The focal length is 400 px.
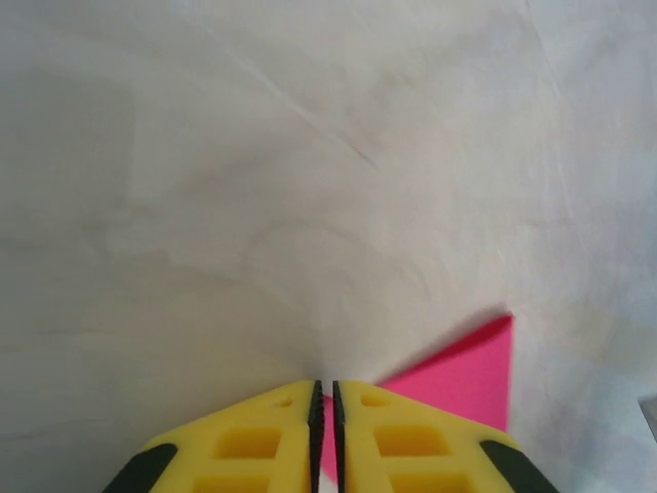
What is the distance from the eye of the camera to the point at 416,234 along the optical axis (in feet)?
0.34

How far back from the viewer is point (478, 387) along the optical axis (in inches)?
5.25

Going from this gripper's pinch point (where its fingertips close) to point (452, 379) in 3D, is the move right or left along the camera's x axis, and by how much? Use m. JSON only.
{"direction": "right", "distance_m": 0.039}

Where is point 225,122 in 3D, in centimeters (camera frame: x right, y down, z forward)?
(-1.7, -2.2, 6.9)

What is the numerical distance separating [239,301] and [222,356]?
11mm

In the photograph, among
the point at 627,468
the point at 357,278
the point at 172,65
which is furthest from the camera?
the point at 627,468

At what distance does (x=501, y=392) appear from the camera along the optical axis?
5.64 inches

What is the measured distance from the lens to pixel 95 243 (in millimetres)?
62

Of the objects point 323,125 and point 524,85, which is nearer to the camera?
point 323,125

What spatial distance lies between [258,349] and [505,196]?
0.09 m

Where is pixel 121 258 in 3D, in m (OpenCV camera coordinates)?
(-0.032, 0.002, 0.064)

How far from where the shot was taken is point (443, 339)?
4.64 inches

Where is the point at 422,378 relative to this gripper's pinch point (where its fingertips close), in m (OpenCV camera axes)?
(0.027, 0.002, 0.021)

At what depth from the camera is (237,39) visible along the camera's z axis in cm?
6.7

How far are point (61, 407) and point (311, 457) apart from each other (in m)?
0.04

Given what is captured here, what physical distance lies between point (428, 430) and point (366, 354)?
1.28 inches

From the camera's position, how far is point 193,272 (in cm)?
7.1

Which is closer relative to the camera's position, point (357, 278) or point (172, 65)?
point (172, 65)

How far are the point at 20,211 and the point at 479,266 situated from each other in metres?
0.11

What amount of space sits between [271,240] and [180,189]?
20 mm

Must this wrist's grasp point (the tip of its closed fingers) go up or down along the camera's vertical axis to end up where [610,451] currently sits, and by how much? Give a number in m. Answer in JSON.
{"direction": "down", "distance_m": 0.084}

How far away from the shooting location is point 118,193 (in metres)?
0.06

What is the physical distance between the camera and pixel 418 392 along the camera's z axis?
0.12 metres

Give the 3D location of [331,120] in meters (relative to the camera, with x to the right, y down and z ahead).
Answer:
(0.002, -0.026, 0.081)

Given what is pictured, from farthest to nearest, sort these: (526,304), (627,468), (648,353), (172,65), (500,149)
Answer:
(627,468) > (648,353) > (526,304) > (500,149) > (172,65)

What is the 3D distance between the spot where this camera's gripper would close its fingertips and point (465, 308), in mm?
53

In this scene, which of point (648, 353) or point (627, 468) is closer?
point (648, 353)
